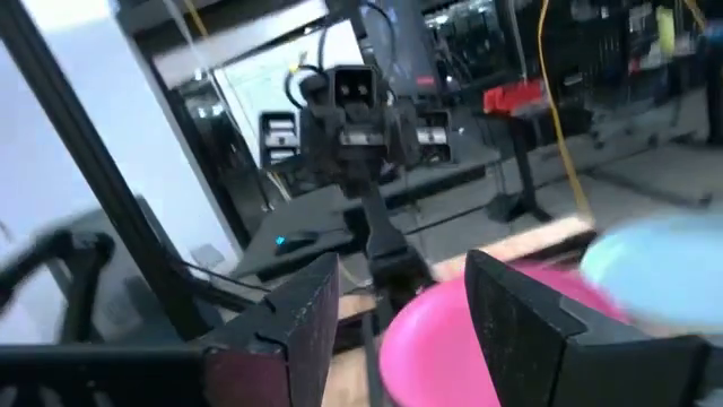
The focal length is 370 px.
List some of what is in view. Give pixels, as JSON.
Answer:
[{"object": "magenta plate", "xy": [475, 340]}]

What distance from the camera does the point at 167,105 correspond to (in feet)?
10.914

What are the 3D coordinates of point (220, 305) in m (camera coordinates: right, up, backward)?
(-0.240, -0.167, -0.605)

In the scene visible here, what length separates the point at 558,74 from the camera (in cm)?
207.5

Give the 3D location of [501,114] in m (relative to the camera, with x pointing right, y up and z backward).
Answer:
(0.917, 0.610, -2.474)

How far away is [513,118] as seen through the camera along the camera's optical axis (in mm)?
2313

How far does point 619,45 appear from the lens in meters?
2.065

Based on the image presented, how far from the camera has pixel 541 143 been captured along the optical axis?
142.34 inches

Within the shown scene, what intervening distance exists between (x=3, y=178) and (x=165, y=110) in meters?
1.400

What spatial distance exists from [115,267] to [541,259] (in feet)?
6.069

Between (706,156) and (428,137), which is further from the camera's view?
(706,156)

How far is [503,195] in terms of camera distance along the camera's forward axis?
116.81 inches

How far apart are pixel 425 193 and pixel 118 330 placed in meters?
1.694

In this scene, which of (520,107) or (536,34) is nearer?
(536,34)

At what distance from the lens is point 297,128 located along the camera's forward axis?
34.0 centimetres

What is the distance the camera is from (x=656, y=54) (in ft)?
7.188

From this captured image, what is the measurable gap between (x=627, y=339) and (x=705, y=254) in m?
0.389

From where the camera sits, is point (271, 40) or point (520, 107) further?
point (271, 40)
